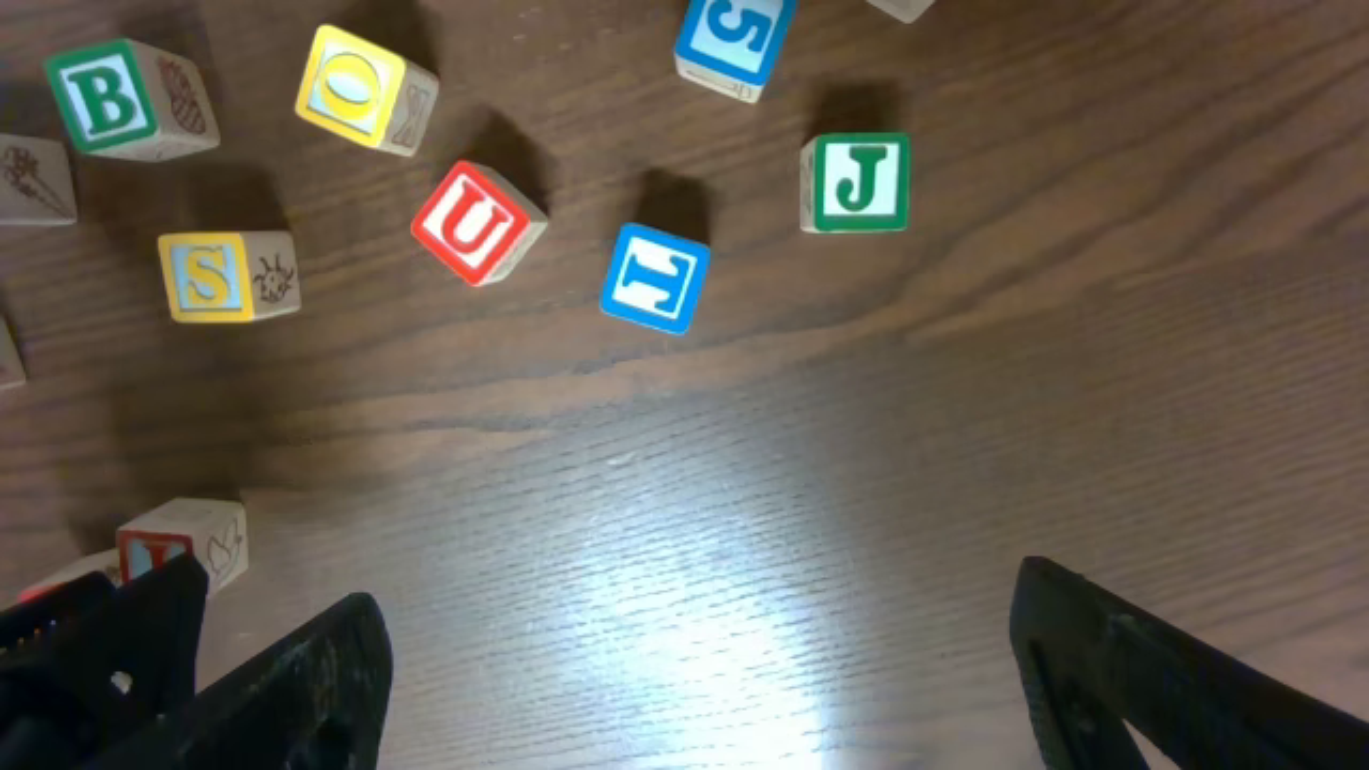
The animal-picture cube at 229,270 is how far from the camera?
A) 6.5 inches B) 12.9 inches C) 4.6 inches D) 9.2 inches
D)
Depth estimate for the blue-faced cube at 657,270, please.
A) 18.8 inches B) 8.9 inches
B)
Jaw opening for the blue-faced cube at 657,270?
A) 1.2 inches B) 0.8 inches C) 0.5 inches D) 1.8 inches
A)
